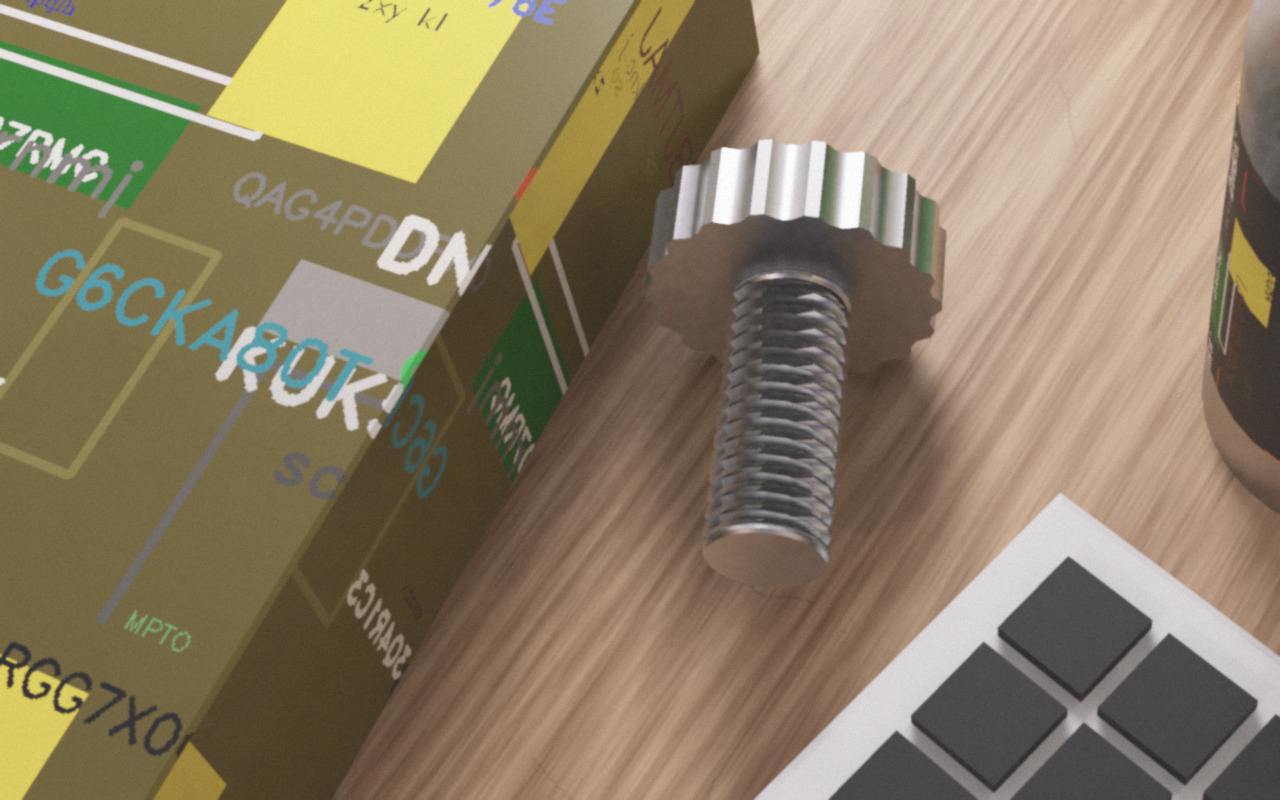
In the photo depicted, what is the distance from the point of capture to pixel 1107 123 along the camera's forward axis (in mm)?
389

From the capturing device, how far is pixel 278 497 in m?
0.313

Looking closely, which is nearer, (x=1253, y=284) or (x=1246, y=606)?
(x=1253, y=284)

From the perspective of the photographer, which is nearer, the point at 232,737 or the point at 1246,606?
the point at 232,737

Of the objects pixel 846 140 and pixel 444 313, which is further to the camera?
pixel 846 140

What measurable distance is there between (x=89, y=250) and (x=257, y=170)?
29mm

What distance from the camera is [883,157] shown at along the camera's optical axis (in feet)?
1.289

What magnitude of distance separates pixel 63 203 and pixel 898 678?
0.151 meters

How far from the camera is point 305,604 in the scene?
0.314m

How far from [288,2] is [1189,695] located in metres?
0.182

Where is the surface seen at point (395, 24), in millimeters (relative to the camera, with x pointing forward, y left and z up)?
(357, 40, 62)

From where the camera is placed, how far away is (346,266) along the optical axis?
0.333m

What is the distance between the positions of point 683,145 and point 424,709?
4.38 inches

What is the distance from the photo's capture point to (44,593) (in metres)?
0.311

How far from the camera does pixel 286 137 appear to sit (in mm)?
348

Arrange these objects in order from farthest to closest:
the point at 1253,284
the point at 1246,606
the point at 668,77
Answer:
the point at 668,77 → the point at 1246,606 → the point at 1253,284

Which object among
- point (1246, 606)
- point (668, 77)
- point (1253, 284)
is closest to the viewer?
point (1253, 284)

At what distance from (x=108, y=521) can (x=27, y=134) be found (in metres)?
0.077

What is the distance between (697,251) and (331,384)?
0.203 ft

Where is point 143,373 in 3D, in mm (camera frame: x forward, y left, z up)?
(328, 75, 4)

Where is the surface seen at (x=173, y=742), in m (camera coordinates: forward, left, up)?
(0.296, 0.063, -0.046)

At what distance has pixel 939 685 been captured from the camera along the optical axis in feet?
1.062

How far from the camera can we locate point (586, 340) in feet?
1.238
